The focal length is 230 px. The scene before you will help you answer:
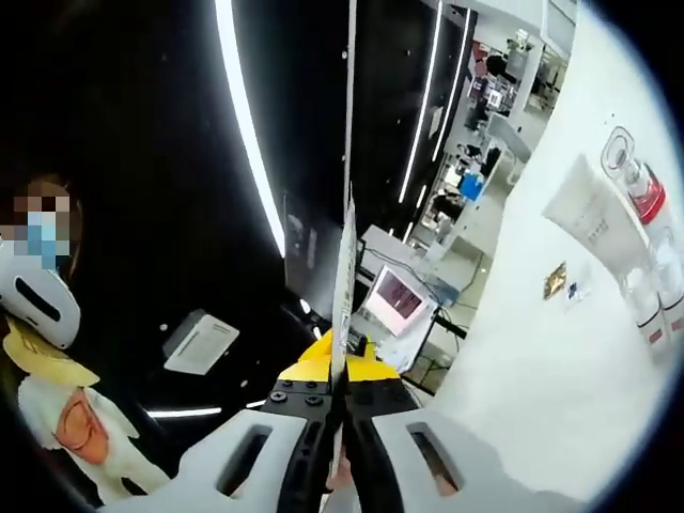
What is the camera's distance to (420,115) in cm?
394.6

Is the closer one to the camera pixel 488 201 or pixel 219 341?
pixel 488 201

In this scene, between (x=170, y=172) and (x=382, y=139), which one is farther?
(x=382, y=139)

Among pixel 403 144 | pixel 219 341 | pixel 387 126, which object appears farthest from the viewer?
pixel 403 144

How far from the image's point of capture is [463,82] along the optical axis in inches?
143.40

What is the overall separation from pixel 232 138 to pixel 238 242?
1240 mm

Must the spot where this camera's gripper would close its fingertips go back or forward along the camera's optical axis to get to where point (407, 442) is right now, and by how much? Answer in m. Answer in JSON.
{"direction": "back", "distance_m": 0.081}

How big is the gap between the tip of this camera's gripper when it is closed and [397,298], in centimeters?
75.2

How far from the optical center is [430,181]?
535.5cm

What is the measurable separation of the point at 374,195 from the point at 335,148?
1933 mm

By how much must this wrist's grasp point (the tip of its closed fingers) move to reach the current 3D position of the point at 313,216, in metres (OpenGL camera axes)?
(-0.097, 0.195, -0.634)

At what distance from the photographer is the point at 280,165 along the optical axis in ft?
8.014

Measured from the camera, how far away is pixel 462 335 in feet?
2.653

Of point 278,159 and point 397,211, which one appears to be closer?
point 278,159

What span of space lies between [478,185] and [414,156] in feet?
9.167

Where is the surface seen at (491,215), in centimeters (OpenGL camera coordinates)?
(179.4, 49.5, -220.3)

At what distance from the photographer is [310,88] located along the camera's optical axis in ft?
6.659

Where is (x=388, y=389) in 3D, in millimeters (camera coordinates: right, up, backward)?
(19, -52, -76)

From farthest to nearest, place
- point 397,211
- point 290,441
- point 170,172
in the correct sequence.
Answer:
point 397,211 → point 170,172 → point 290,441

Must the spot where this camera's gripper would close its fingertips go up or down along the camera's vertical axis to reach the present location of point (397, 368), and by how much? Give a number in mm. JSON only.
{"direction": "down", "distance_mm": 317}

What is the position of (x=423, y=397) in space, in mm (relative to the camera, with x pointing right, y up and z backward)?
(680, -1121, -1472)

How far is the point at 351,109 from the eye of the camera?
98.85 inches

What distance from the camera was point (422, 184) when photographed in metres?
5.480

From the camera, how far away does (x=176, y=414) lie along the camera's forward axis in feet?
8.247

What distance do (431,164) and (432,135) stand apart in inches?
31.53

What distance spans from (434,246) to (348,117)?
2.509 m

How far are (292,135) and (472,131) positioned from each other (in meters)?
4.314
